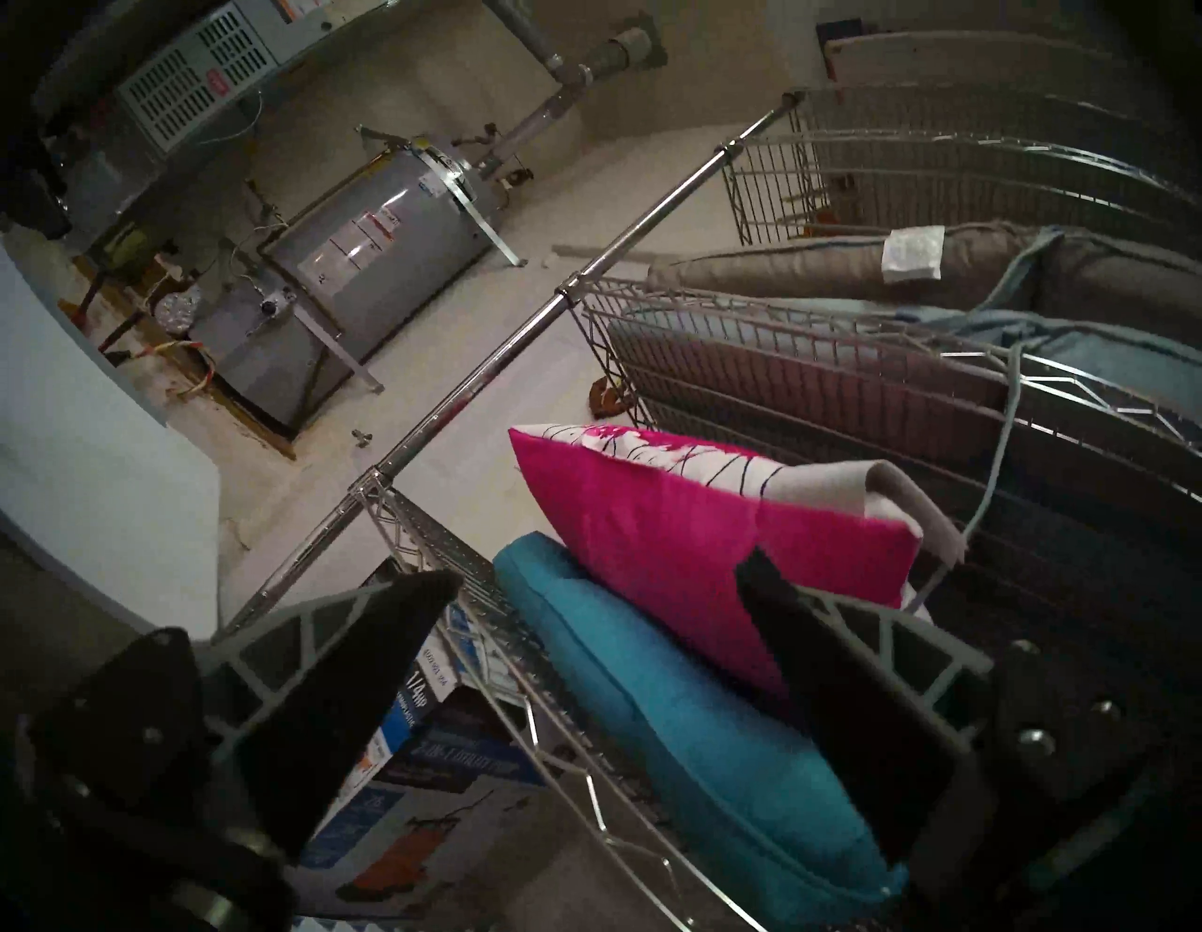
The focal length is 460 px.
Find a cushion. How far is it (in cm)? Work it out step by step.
Position in the image: (661, 512)
Edges: (713, 662), (742, 450)
Span in pixels = √((742 − 713)² + (662 − 450)²) = 214 px
Actual span ≈ 14.8 cm
Distance = focal length × actual span ÷ span in pixels = 460 × 14.8 ÷ 214 = 31.8 cm
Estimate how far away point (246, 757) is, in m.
0.050
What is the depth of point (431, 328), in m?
2.019
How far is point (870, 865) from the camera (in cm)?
16.4
